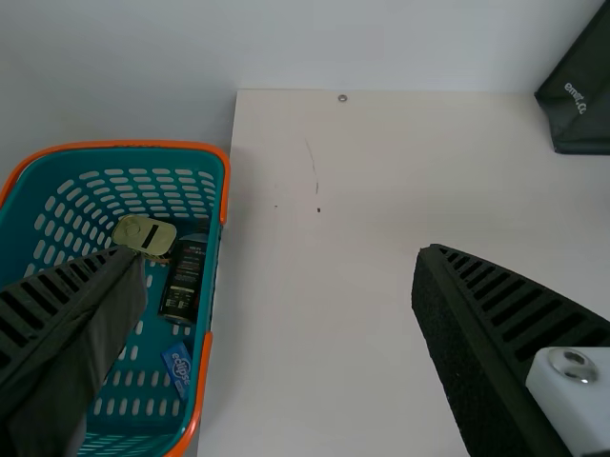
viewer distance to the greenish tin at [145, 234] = 0.587 meters
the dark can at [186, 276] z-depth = 0.536 meters
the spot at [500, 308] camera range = 0.083 meters
